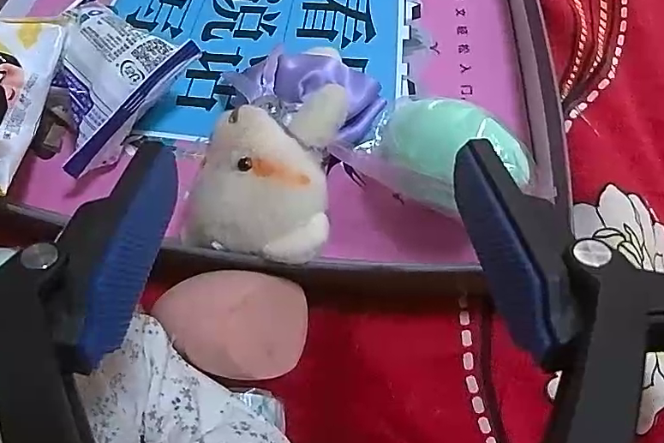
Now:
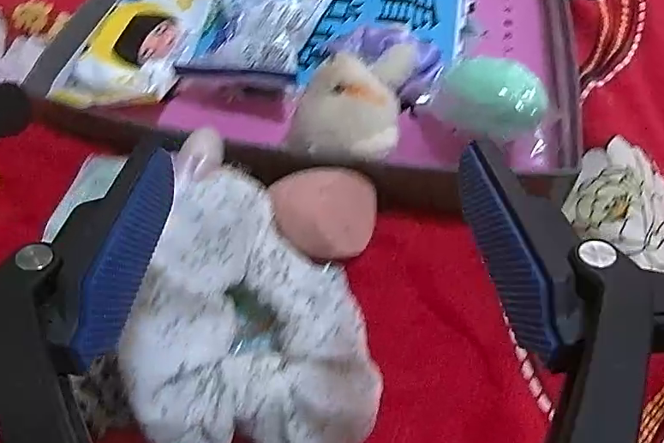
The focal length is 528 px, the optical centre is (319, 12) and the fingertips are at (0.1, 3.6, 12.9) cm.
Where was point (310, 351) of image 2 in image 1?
out of view
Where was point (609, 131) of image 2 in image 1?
[599, 178]
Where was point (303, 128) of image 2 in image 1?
[203, 218]
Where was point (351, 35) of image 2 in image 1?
[264, 65]
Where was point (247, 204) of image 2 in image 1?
[140, 327]
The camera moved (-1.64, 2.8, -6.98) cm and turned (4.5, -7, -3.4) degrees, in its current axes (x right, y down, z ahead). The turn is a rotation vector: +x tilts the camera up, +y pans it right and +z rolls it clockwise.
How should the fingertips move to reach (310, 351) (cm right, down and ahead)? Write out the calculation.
Match in image 1: out of view, so can't triangulate
Estimated depth: about 14.9 cm
Right of the camera: about -0.3 cm
Down from the camera: about 11.3 cm
Offset = (right, down, depth) - fingertips = (-0.3, 11.3, 14.9) - (0.1, 3.6, 12.9) = (-0.4, 7.7, 2.0) cm
Between the fingers? no
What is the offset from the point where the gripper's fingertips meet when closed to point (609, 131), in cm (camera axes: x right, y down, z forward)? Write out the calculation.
Match in image 1: (599, 178)
Lens distortion: large, but it has little effect on this depth
Without the rotation = (599, 178) rotated by (-4.5, 7, 3.4) degrees = (685, 260)
Disparity in y = 260 - 131 = 129 px
Pixels from centre = 260 - 12 = 248 px
Depth = (focal length * move down - pixels from centre * move ahead) / disparity = (528 * 2.8 - 248 * (-6.98)) / 129 = (1478.4 - (-1731.04)) / 129 = 3209.44 / 129 = 24.9 cm
Right of the camera: about 15.7 cm
Down from the camera: about 6.4 cm
Offset = (right, down, depth) - fingertips = (15.7, 6.4, 24.9) - (0.1, 3.6, 12.9) = (15.6, 2.8, 12.0) cm
Between the fingers? no
